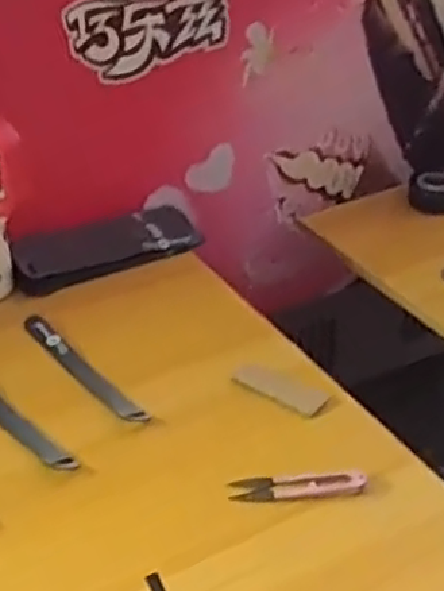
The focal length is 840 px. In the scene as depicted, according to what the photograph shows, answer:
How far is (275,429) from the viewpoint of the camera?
0.690 meters

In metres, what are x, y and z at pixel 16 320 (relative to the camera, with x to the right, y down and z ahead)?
(-0.201, 0.025, 0.833)

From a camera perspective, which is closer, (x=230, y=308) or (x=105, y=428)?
(x=105, y=428)

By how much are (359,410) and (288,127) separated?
46.7 cm

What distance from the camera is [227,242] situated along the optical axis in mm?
1078

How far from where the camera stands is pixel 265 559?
586mm

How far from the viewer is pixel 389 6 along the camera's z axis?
101.4 cm

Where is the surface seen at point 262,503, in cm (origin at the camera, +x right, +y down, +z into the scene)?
(3.1, 15.7, 62.5)

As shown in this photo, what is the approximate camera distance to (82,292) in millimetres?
870

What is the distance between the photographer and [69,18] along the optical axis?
85.4cm

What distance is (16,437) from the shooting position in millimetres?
685

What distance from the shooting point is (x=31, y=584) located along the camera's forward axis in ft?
1.871

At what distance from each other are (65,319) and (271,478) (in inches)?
11.67

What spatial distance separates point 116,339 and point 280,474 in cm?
22.8

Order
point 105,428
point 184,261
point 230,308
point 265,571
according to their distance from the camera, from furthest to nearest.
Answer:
point 184,261, point 230,308, point 105,428, point 265,571

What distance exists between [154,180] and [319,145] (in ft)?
0.759

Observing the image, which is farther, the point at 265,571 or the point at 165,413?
the point at 165,413

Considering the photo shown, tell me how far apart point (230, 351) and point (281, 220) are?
0.387m

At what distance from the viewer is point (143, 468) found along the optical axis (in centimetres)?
66.0

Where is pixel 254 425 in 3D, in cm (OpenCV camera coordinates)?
(2.7, 10.8, 69.3)

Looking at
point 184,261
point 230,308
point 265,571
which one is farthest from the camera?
point 184,261

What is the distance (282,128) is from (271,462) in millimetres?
514

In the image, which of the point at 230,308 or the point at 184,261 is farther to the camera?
the point at 184,261
